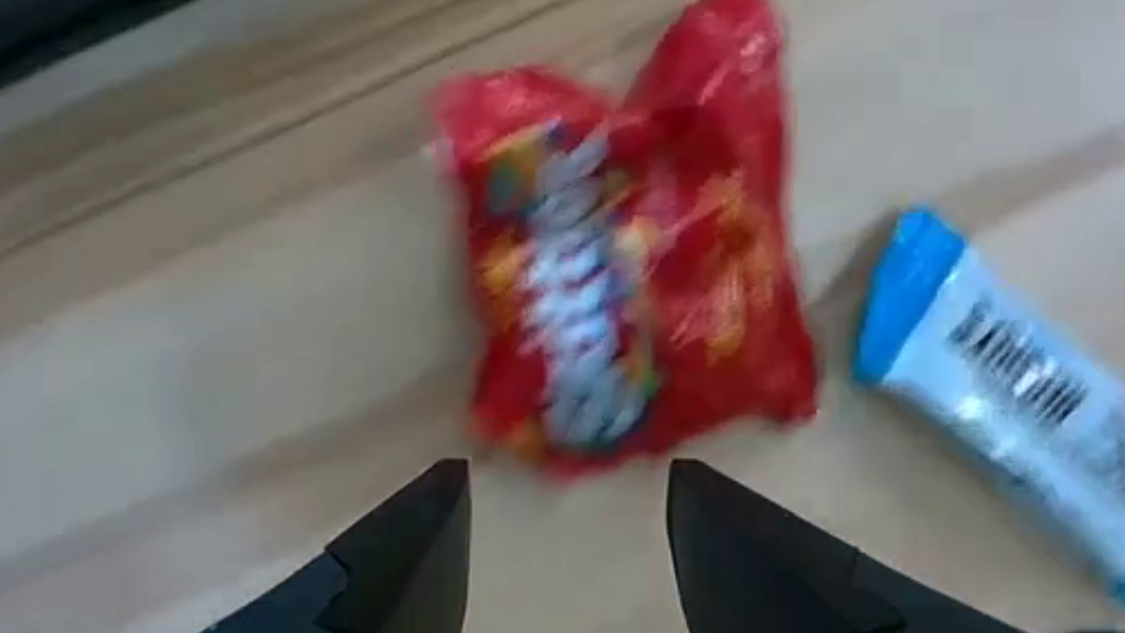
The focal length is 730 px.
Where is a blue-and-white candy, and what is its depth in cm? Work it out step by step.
Location: (1034, 405)
Edges: (991, 466), (1090, 353)
Size in pixels = sqrt((1090 - 991)^2 + (466 - 353)^2) = 150 px
Real size ≈ 2.9 cm
Depth = focal length * real size / size in pixels = 730 * 2.9 / 150 = 14.1 cm
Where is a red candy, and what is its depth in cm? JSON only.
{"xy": [625, 256], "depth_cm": 12.2}
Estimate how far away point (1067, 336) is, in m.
0.147
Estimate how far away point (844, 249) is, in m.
0.140
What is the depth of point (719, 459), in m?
0.144
